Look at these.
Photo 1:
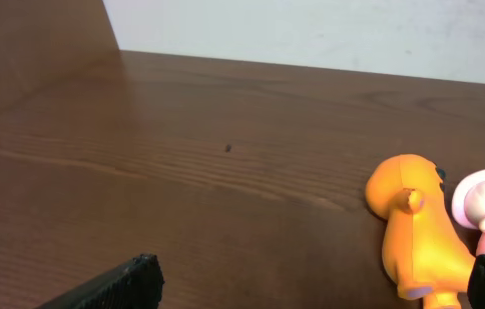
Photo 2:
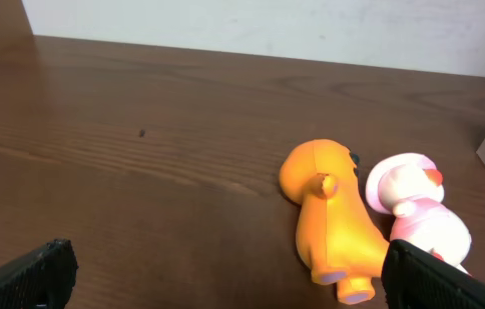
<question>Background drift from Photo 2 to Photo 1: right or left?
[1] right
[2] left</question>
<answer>1</answer>
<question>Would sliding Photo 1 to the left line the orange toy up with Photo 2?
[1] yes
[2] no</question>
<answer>1</answer>
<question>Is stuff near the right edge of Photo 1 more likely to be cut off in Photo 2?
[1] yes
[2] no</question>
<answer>2</answer>
